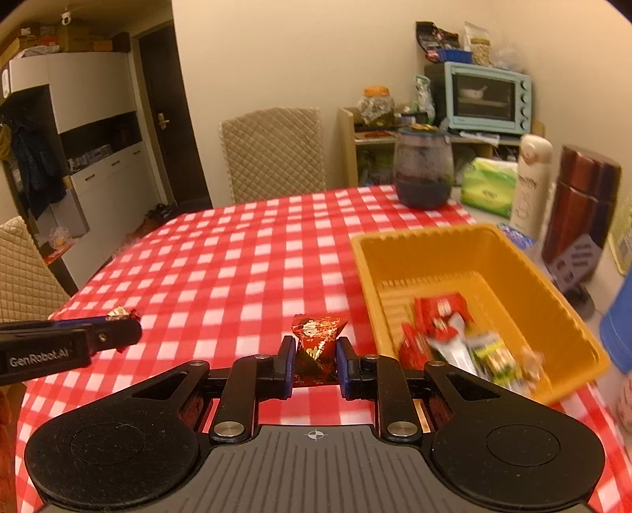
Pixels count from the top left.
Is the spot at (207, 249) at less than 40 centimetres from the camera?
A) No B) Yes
A
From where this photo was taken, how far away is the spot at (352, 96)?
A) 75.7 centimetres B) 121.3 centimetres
B
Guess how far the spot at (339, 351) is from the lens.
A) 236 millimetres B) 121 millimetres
B
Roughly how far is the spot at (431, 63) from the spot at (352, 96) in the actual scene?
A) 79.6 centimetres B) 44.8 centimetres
B
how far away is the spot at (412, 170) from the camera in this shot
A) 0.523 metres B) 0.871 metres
A
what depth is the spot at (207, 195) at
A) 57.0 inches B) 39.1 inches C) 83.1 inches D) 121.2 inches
D
